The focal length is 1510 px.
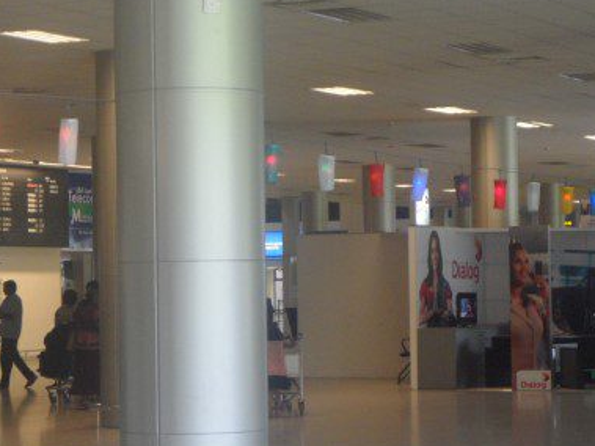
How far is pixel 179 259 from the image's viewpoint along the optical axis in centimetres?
686

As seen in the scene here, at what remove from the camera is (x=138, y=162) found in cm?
696

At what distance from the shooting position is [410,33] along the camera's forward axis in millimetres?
15214

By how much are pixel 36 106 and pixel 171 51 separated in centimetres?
1310

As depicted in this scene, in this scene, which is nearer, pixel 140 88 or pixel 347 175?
pixel 140 88

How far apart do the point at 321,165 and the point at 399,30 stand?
585 centimetres

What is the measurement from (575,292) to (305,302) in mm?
4620

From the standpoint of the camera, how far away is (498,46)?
16.2 metres

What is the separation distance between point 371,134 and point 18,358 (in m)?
7.09

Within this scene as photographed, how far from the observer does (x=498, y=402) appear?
59.6 feet

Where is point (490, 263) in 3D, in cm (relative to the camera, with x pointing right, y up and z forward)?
(279, -58, 2189)

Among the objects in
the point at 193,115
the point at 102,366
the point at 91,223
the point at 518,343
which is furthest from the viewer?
the point at 91,223

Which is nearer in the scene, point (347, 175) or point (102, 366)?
point (102, 366)

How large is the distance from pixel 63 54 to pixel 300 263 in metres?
8.61

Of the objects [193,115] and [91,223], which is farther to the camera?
[91,223]

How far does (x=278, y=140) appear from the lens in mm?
24942

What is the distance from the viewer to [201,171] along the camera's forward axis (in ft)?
22.6

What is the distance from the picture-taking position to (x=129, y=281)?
22.9 ft

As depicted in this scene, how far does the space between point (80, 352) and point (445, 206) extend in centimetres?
2383

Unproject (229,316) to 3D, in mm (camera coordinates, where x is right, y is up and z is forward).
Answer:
(-310, -429, 6902)

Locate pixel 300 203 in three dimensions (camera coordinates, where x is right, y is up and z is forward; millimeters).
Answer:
(75, 476, 36644)

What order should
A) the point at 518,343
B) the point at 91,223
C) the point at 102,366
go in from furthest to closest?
the point at 91,223 > the point at 518,343 > the point at 102,366

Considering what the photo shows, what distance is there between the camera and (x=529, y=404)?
17.9m
